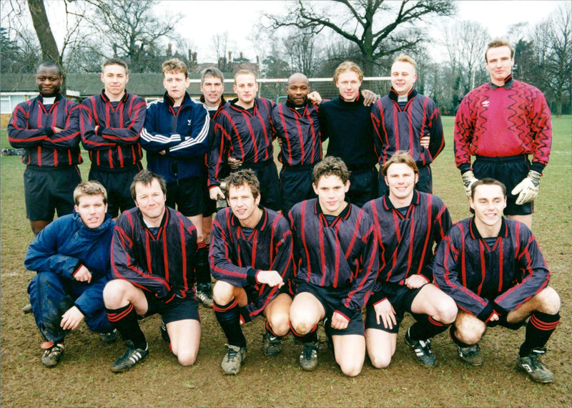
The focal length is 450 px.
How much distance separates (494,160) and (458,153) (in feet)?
1.01

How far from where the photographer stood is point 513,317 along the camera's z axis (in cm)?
301

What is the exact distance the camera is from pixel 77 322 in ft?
10.5

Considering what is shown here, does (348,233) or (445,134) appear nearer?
(348,233)

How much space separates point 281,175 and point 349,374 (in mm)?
2098

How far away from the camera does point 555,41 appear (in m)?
34.4

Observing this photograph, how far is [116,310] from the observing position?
3.08 m

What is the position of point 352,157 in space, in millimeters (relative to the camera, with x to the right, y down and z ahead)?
(616, -429, 4230)

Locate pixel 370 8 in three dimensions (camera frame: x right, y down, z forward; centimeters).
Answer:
(554, -1280, 2973)

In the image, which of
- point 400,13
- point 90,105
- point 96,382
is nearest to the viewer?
point 96,382

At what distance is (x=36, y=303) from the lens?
3.25 meters

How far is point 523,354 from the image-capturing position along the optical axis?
2994 mm

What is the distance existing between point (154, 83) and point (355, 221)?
4104 centimetres

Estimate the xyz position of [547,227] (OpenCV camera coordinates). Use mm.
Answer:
(3523, 313, 6125)

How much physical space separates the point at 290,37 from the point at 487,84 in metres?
28.6

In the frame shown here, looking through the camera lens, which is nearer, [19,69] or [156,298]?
[156,298]

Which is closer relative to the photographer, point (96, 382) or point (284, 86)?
point (96, 382)

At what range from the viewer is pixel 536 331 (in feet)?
9.49

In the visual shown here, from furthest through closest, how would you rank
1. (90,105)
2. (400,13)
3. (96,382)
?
(400,13)
(90,105)
(96,382)

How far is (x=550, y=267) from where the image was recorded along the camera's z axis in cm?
469

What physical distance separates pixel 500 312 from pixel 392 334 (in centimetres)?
73

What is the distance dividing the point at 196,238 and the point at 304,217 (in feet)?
2.73

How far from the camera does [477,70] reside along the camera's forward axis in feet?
160
